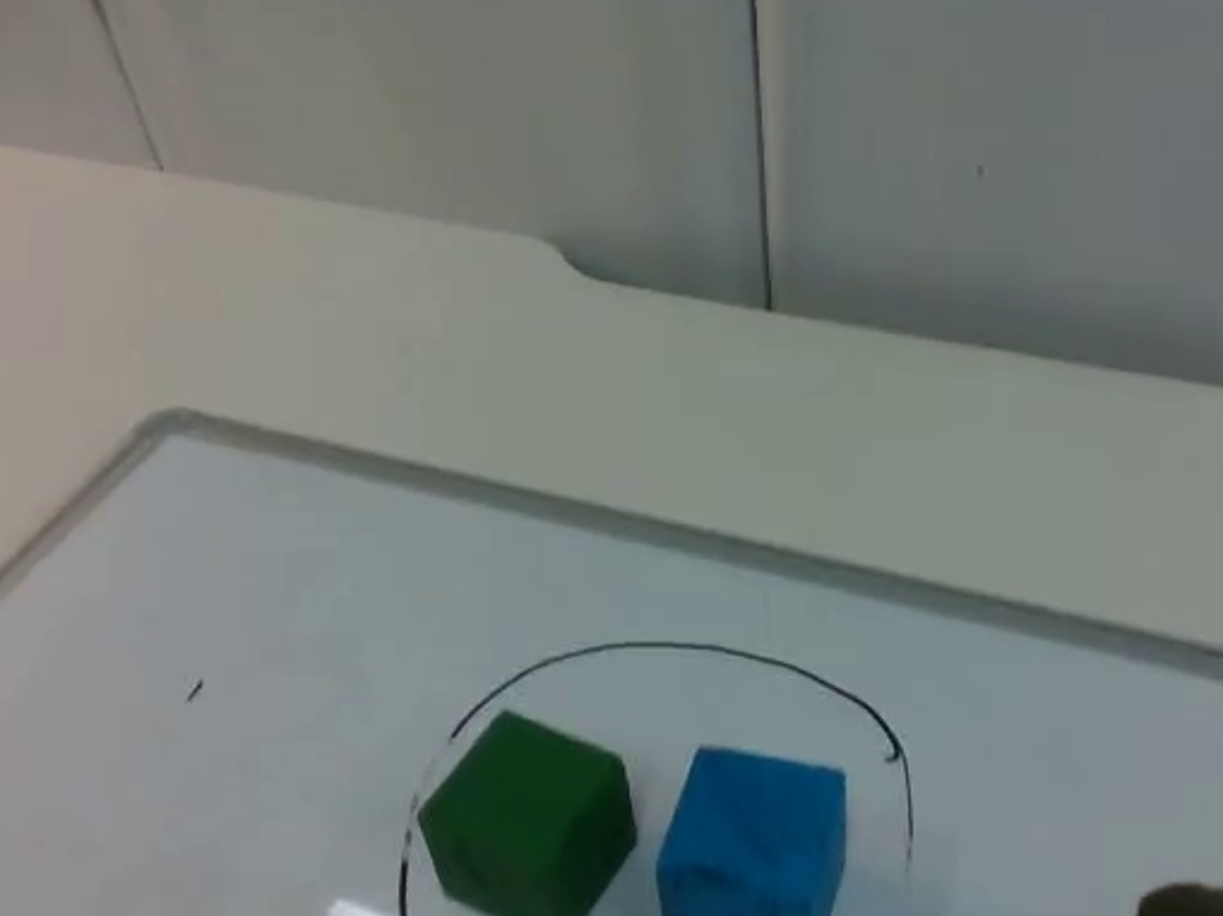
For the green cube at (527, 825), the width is 6.9 cm.
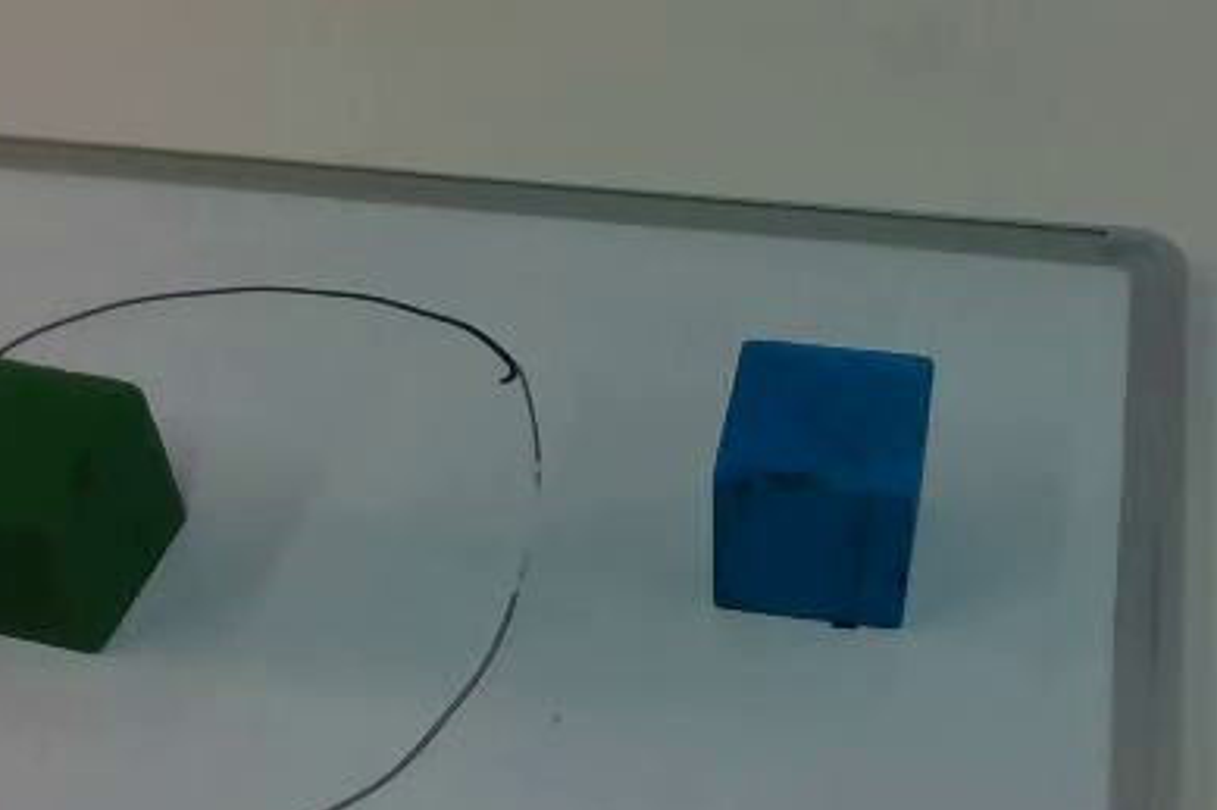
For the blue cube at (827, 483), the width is 4.9 cm.
